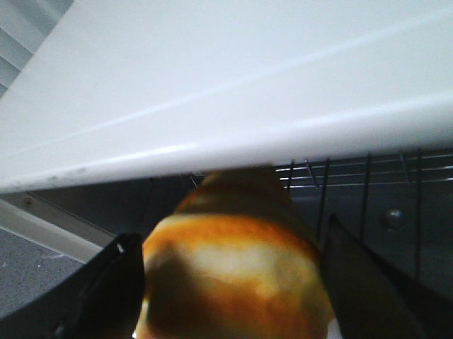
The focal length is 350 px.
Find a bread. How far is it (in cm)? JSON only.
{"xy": [231, 261], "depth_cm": 10.4}
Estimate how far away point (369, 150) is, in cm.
4.7
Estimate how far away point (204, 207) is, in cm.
12.2
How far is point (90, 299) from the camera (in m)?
0.078
